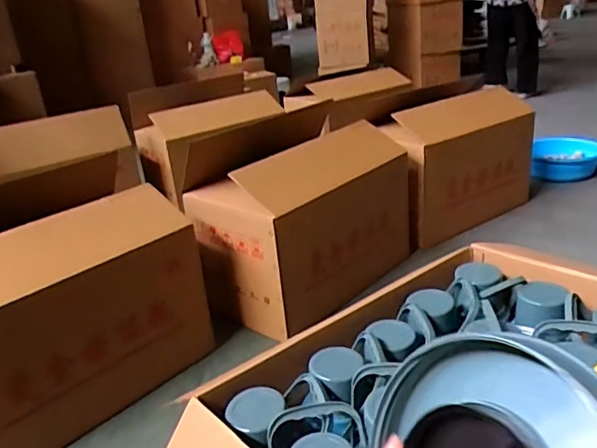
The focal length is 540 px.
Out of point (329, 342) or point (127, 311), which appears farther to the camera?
point (127, 311)

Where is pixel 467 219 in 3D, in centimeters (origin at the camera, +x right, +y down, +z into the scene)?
(65.0, -1.8, 206.9)

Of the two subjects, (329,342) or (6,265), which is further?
(6,265)

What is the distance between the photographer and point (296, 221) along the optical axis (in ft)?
4.803

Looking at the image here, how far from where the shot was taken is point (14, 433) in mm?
1141

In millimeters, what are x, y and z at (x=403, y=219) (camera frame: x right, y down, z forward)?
(363, -16, 1863)

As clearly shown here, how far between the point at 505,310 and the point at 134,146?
75.39 inches

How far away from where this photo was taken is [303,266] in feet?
4.969

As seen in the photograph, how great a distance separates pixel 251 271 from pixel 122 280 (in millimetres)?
376

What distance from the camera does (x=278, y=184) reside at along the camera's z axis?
1556 millimetres

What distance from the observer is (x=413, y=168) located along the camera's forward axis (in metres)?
1.871

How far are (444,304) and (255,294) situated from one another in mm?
691

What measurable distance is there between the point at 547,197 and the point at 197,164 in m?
1.552

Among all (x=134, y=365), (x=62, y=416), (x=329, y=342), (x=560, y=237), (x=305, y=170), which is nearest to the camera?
(x=329, y=342)

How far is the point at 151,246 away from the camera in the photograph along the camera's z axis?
1.342 metres

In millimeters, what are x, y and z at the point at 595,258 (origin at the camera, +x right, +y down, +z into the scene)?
(1021, 119, 1847)

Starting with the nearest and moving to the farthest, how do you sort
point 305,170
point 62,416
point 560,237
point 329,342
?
point 329,342, point 62,416, point 305,170, point 560,237

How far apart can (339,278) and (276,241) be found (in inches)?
11.90

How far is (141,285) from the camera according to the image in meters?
1.327

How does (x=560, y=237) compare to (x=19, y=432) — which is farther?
(x=560, y=237)

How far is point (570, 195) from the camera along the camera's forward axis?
231.3 centimetres

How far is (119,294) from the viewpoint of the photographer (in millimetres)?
1283

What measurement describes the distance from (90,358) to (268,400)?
629mm
